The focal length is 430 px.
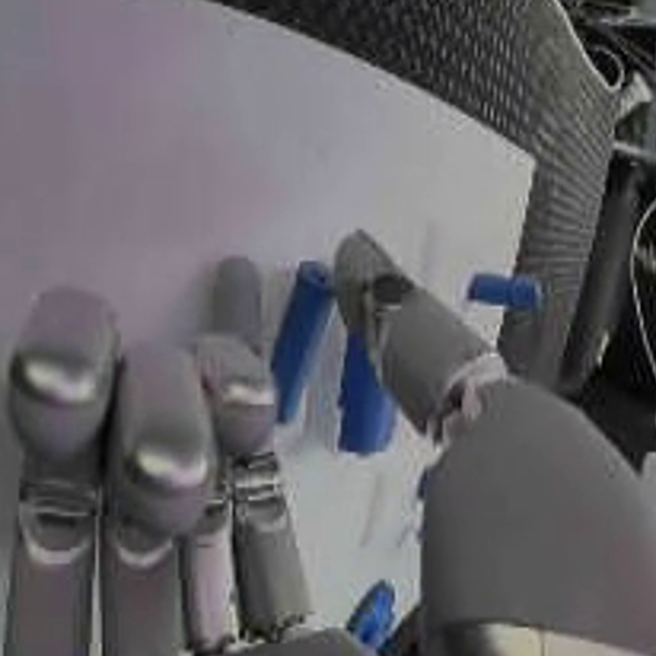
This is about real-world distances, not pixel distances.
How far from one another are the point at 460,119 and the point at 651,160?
3.577ft

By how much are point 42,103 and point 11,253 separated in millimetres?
31

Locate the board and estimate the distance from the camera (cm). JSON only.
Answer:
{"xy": [39, 132], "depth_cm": 8.9}

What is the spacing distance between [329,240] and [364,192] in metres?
0.025

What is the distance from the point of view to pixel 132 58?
0.332 ft

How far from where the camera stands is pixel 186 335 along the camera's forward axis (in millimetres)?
136

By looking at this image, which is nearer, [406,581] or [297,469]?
[297,469]

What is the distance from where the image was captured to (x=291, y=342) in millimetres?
160

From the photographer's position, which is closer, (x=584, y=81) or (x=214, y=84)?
(x=214, y=84)

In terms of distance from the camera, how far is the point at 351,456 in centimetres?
22.9

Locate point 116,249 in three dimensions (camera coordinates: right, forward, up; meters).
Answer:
(-0.059, 0.112, 0.018)

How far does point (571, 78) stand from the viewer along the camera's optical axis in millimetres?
371

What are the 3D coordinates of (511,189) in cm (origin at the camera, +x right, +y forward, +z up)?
(13.6, 30.2, 8.5)

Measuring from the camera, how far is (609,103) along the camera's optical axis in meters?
0.524

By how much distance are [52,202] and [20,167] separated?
0.037ft

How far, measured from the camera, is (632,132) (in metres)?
1.367

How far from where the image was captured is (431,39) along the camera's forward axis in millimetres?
195

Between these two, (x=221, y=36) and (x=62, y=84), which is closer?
(x=62, y=84)
